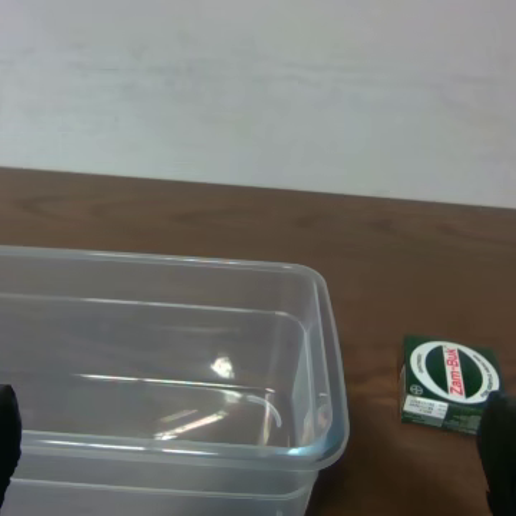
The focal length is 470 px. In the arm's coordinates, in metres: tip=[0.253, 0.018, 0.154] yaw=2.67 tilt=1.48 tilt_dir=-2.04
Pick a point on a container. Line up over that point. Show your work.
Container: pixel (164, 356)
Where the gripper would land: below the picture
Offset right in the picture ≈ -0.058 m
Offset up in the picture ≈ 0.169 m
Picture right, in the arm's axes = (cos(yaw), sin(yaw)) = (cos(2.67), sin(2.67)) = (-0.891, 0.454)
Picture up, in the arm's axes = (-sin(yaw), cos(yaw)) = (-0.454, -0.891)
Move = offset right × picture right + offset up × picture up = -0.058 × (-0.891, 0.454) + 0.169 × (-0.454, -0.891) = (-0.025, -0.177) m
Target = tip + move = (0.253, 0.018) + (-0.025, -0.177) = (0.228, -0.159) m
Length of the move = √((-0.025)² + (-0.177)²) = 0.179 m
Already lined up (within 0.02 m)? 0.179 ≥ 0.02, so no
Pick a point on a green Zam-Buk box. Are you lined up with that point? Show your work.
Green Zam-Buk box: pixel (450, 373)
Where the gripper would land: below the picture
Offset right in the picture ≈ 0.130 m
Offset up in the picture ≈ 0.159 m
Picture right, in the arm's axes = (cos(yaw), sin(yaw)) = (cos(2.67), sin(2.67)) = (-0.891, 0.454)
Picture up, in the arm's axes = (-sin(yaw), cos(yaw)) = (-0.454, -0.891)
Move = offset right × picture right + offset up × picture up = 0.130 × (-0.891, 0.454) + 0.159 × (-0.454, -0.891) = (-0.188, -0.083) m
Target = tip + move = (0.253, 0.018) + (-0.188, -0.083) = (0.065, -0.065) m
Length of the move = √((-0.188)² + (-0.083)²) = 0.206 m
Lined up (within 0.02 m)? 0.206 ≥ 0.02, so no
